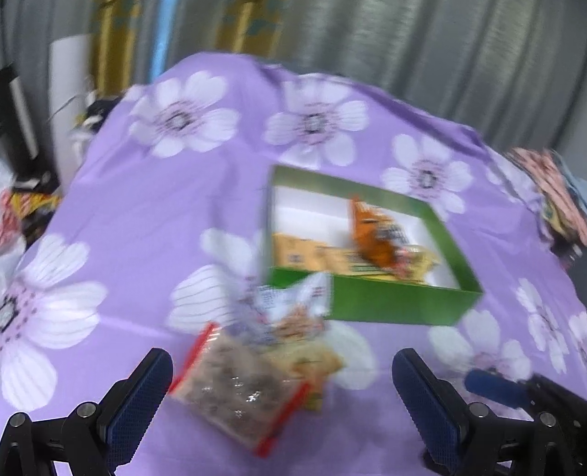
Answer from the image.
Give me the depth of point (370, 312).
28.4 centimeters

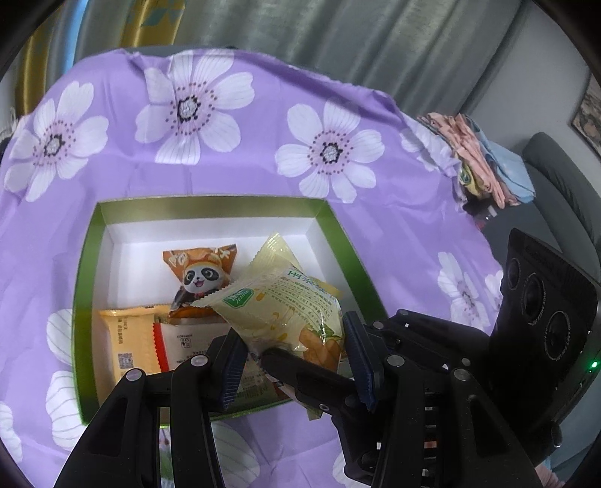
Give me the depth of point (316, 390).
8.6 centimeters

